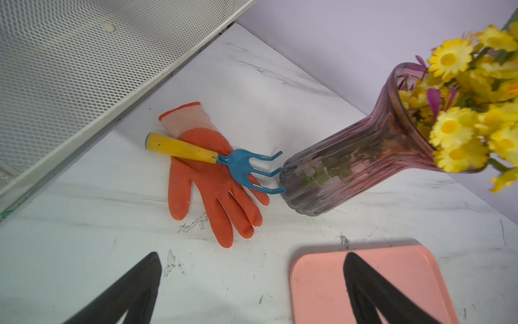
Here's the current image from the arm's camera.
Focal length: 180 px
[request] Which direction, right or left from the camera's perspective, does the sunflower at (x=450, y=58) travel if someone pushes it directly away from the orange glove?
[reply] right
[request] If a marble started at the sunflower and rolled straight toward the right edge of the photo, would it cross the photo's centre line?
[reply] no
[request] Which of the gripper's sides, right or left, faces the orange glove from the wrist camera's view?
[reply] left
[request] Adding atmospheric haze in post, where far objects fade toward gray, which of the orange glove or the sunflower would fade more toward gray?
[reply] the orange glove
